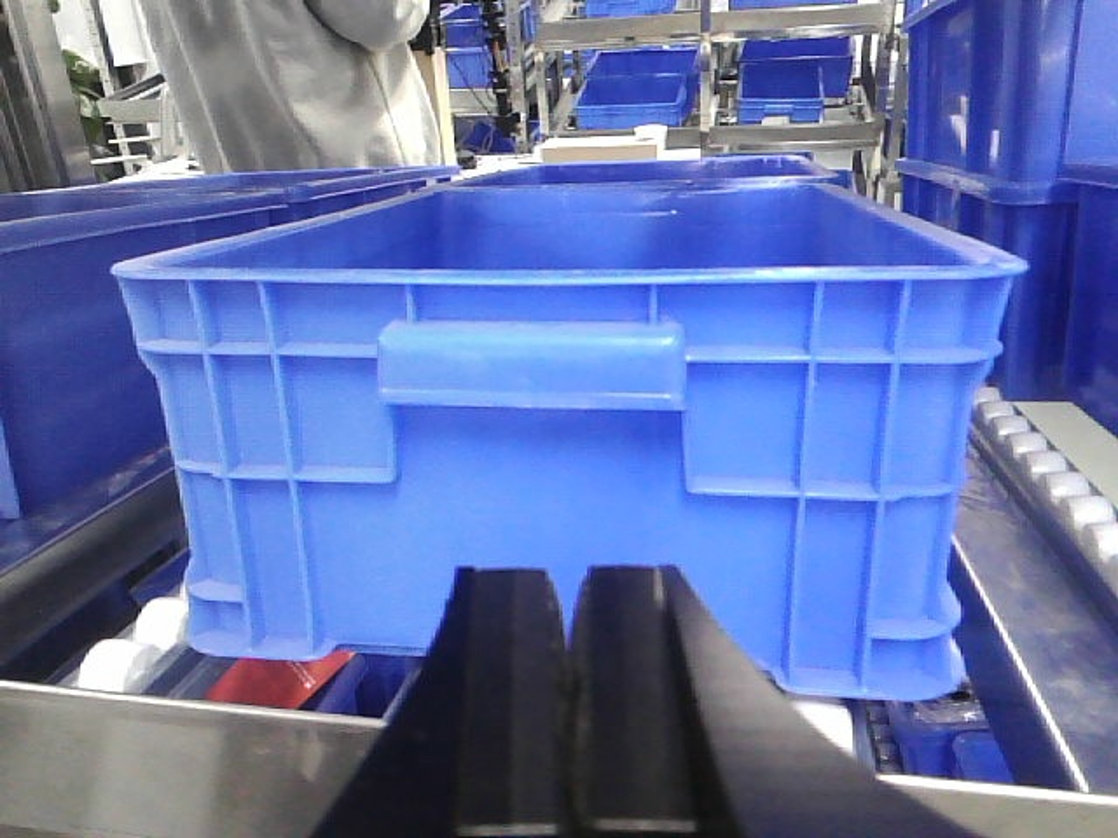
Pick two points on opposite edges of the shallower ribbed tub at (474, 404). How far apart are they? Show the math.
True size ≈ 29.0 cm
Opposite edges: (157, 383), (966, 438)
Size in the image = √((966 - 157)² + (438 - 383)²) = 811 px
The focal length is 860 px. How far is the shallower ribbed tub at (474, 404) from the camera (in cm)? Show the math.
Distance from the camera = focal length · true size / size in the image = 860 · 29.0 / 811 = 30.8 cm
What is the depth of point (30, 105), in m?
0.974
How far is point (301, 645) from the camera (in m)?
0.346
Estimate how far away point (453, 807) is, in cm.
7.1
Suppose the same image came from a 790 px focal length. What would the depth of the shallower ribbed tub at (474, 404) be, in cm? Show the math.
Distance from the camera = focal length · true size / size in the image = 790 · 29.0 / 811 = 28.2 cm
